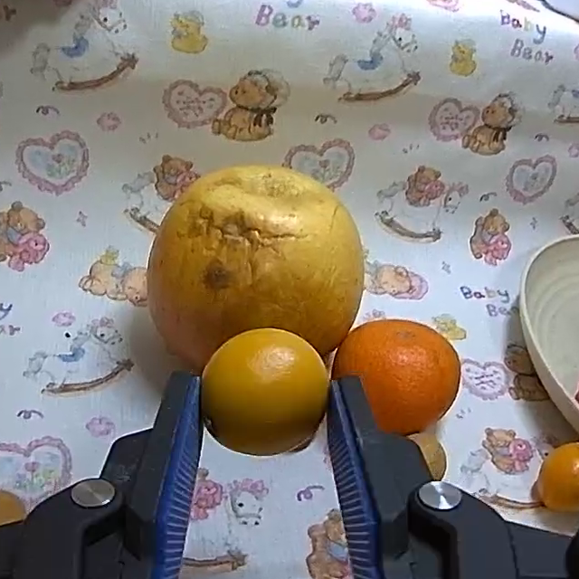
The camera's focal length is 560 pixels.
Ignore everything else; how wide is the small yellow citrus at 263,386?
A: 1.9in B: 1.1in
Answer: B
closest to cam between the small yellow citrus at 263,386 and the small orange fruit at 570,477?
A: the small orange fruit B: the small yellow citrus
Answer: B
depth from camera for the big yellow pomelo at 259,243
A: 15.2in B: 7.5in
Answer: B
